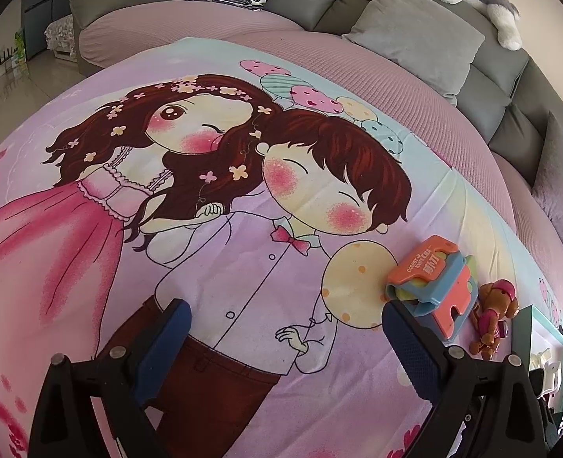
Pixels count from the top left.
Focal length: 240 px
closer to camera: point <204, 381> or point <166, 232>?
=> That would be point <204, 381>.
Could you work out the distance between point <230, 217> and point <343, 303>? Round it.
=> I get 3 inches.
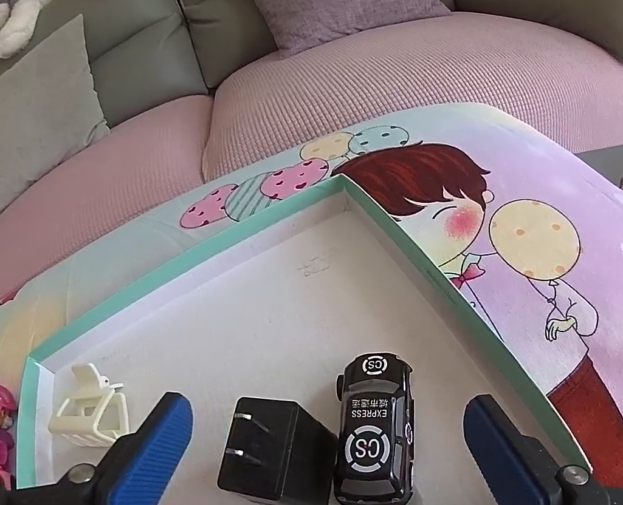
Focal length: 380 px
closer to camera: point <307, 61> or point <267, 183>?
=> That would be point <267, 183>.
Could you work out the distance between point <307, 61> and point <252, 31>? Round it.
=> I get 11 inches.
